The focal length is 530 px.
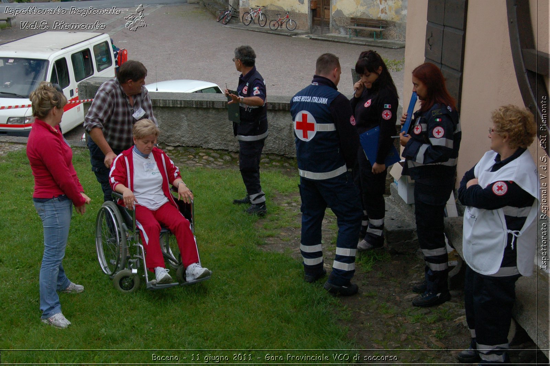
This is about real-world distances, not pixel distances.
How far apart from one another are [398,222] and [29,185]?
4.91 m

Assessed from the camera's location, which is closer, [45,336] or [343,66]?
[45,336]

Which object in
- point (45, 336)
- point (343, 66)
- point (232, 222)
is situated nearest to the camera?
point (45, 336)

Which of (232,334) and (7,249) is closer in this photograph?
(232,334)

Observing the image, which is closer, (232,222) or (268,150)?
(232,222)

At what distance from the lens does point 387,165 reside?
4.92 m

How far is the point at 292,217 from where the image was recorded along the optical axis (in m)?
6.37

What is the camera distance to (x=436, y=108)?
3984 millimetres

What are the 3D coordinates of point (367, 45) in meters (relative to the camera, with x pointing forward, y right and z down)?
(22.09, 3.87, -5.76)

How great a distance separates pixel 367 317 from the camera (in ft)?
13.8

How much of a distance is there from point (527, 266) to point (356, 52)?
18745 millimetres

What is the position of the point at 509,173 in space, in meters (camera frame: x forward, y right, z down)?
(3.10, 1.38, -0.05)

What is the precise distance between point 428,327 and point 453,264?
92cm

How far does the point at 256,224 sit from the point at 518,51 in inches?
130

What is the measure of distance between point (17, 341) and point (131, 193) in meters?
1.34

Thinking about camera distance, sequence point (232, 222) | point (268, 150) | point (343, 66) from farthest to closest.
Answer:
point (343, 66) > point (268, 150) > point (232, 222)

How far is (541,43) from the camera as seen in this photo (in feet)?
12.7

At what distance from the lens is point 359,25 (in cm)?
2311

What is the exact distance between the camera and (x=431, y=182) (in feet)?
13.4

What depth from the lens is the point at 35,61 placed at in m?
10.7

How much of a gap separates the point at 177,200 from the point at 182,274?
0.70 meters

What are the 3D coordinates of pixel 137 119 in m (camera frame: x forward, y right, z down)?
(5.08, -1.32, -0.61)

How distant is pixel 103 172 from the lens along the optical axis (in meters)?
5.25
